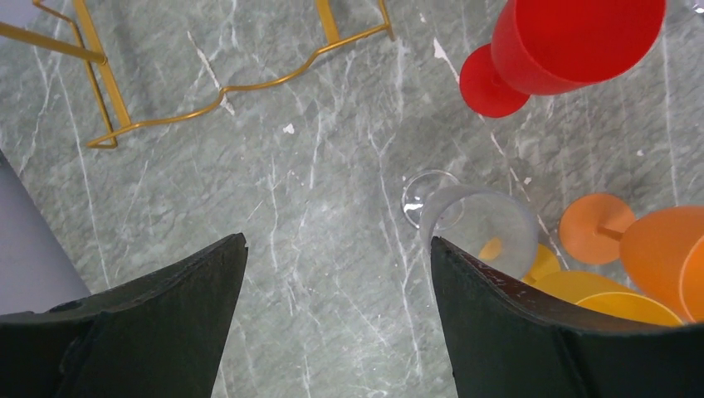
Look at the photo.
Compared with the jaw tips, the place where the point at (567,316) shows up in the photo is lower.
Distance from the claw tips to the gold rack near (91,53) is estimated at 14.0 inches.
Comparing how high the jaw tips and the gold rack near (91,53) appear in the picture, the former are lower.
